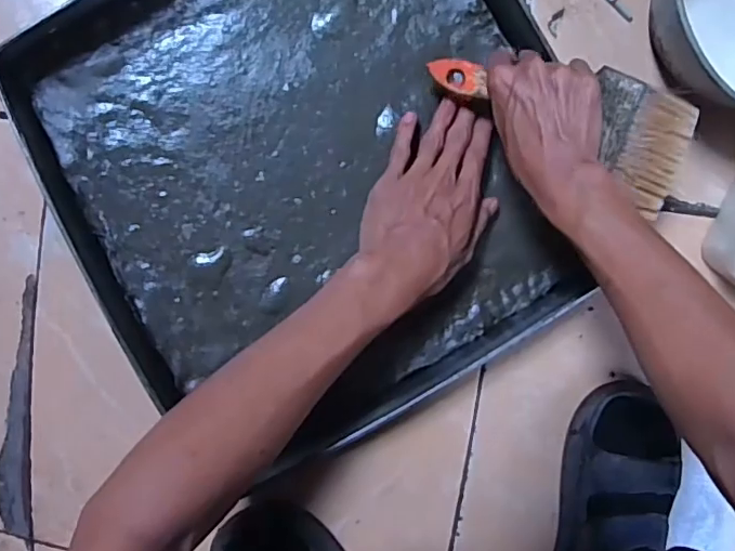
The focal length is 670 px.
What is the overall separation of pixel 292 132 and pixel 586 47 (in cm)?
27.9

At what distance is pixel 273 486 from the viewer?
0.531 m

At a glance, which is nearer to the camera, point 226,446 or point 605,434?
point 226,446

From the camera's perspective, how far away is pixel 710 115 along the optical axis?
57.9cm

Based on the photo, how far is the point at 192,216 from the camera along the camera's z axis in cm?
54.8

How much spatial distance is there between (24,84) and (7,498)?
0.397 m

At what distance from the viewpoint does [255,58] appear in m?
0.535

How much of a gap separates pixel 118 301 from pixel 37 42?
0.736 feet

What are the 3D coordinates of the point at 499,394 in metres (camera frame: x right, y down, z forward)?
(0.118, 0.109, 0.587)

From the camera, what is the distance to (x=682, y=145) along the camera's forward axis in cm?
45.6

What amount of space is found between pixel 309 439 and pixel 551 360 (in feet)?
0.744

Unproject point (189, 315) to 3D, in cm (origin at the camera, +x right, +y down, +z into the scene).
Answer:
(-15.1, 3.6, 55.3)

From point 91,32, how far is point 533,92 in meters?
0.371

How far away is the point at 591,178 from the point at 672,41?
0.625 ft

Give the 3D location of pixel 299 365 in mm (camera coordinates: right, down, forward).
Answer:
(-41, 56, 407)

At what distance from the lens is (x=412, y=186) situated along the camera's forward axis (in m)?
0.498

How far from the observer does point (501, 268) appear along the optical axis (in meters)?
0.572

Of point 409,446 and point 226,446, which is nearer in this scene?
point 226,446

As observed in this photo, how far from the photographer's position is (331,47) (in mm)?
540

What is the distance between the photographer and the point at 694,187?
584 mm
